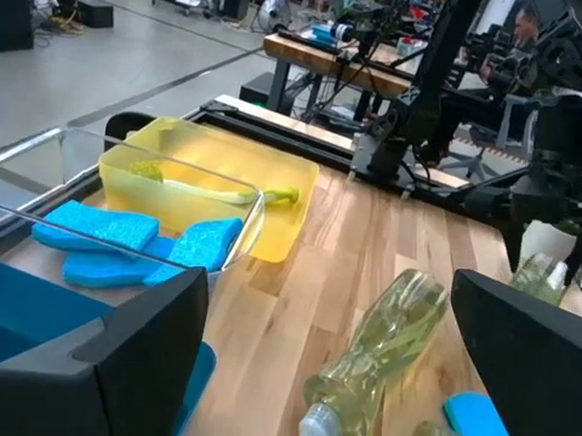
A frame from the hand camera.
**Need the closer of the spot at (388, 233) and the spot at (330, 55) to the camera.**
the spot at (388, 233)

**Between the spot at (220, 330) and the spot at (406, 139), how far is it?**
approximately 49.4 cm

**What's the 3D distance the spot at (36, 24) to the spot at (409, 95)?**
approximately 400.9 cm

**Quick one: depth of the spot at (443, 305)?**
approximately 45.3 cm

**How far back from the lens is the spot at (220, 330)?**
approximately 40.0 cm

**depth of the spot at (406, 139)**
approximately 71.2 cm

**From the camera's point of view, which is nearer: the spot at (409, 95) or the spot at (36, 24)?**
the spot at (409, 95)

